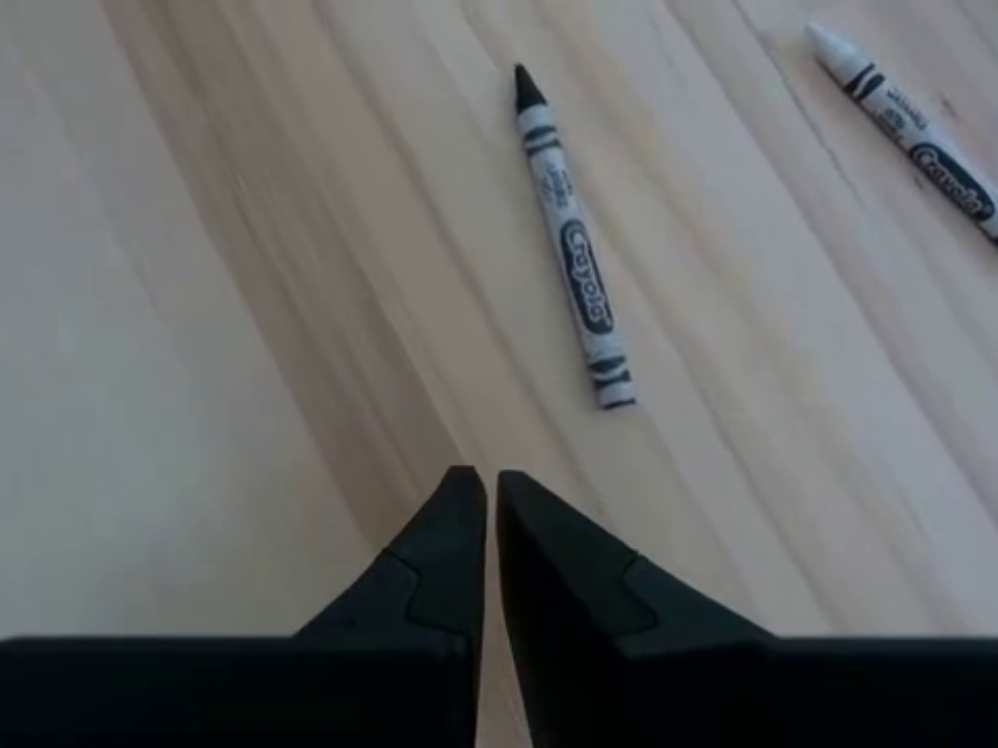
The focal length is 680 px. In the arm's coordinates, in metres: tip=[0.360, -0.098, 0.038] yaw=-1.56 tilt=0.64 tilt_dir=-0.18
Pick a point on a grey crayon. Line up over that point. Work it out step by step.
Grey crayon: at (568, 237)
Spot straight below the gripper: (452, 513)
Offset right in the picture ≈ 0.028 m
Offset up in the picture ≈ 0.066 m
Picture right, in the arm's axes = (cos(yaw), sin(yaw)) = (cos(-1.56), sin(-1.56)) = (0.011, -1.000)
Picture up, in the arm's axes = (-sin(yaw), cos(yaw)) = (1.000, 0.011)
Move = offset right * picture right + offset up * picture up = 0.028 * (0.011, -1.000) + 0.066 * (1.000, 0.011) = (0.066, -0.027) m
Goal = tip + move = (0.360, -0.098) + (0.066, -0.027) = (0.426, -0.125) m
Length of the move = sqrt(0.066^2 + (-0.027)^2) = 0.071 m
Lined up before moving (within 0.02 m)? 0.071 >= 0.02, so no
